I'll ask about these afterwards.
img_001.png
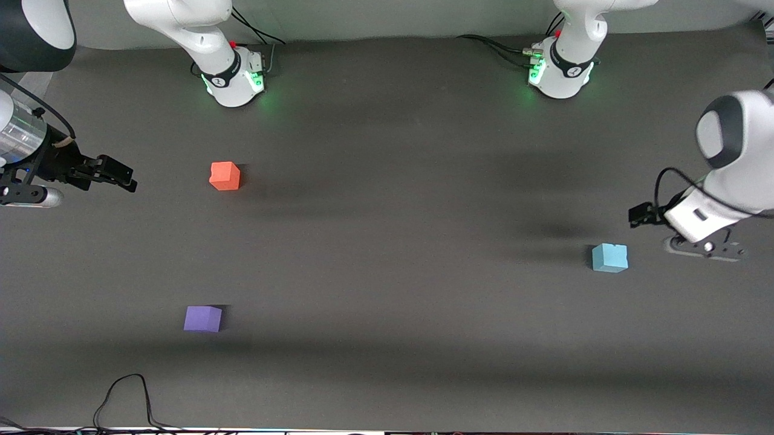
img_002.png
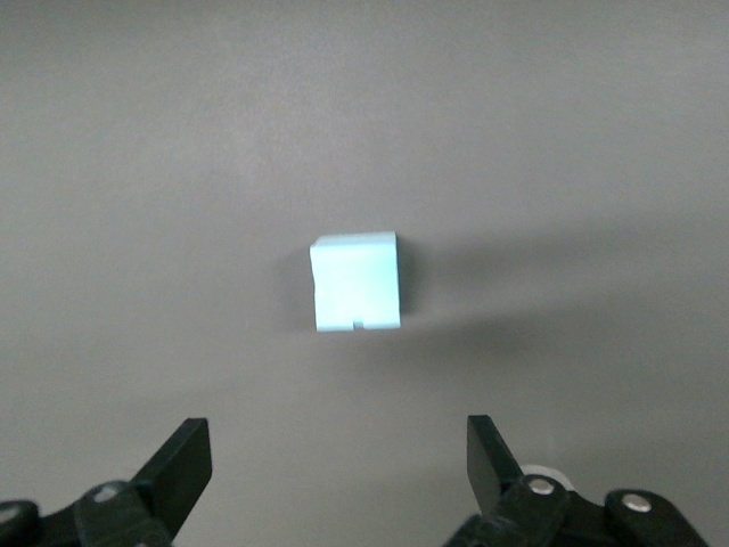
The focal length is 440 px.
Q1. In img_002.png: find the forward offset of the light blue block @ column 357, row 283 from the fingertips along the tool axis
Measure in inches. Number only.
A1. 6.2

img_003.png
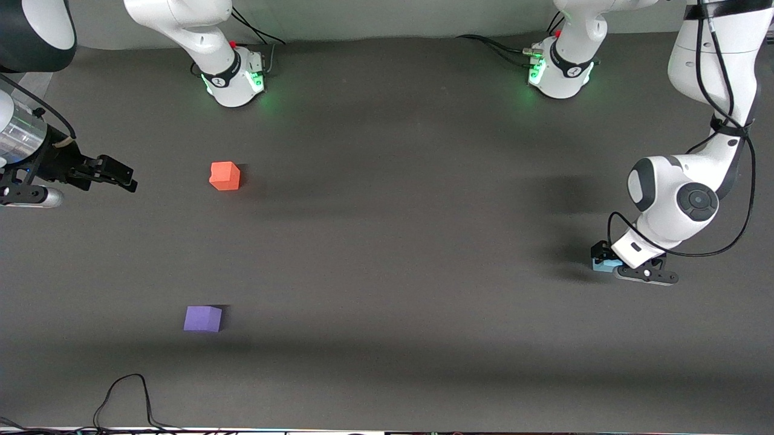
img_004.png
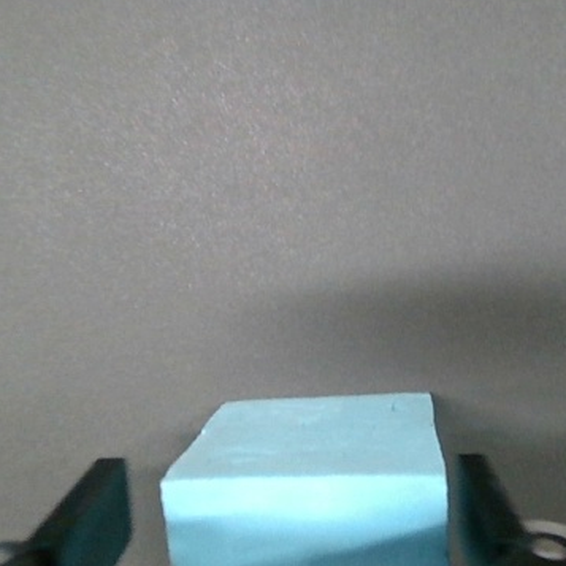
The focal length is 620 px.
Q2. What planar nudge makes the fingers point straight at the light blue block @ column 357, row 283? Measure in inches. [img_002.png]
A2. right by 0.1, up by 1.8

